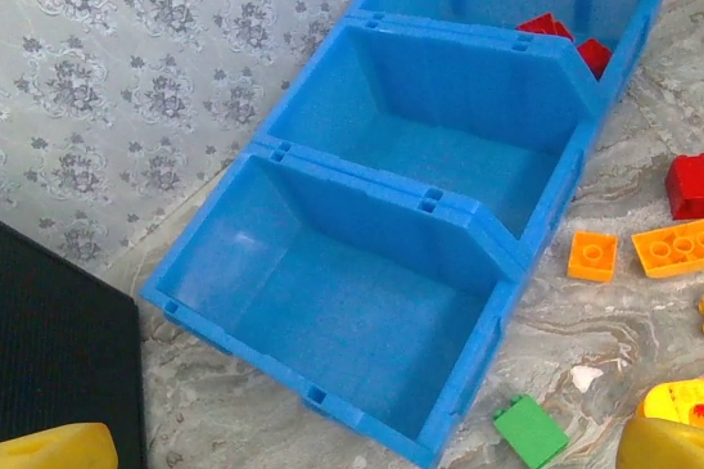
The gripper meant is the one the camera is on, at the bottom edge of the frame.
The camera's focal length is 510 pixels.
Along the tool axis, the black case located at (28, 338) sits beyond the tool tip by 8.9 in.
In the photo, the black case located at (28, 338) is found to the left of the gripper.
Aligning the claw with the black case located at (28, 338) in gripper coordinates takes 9.3 in to the left and 5.2 in down.
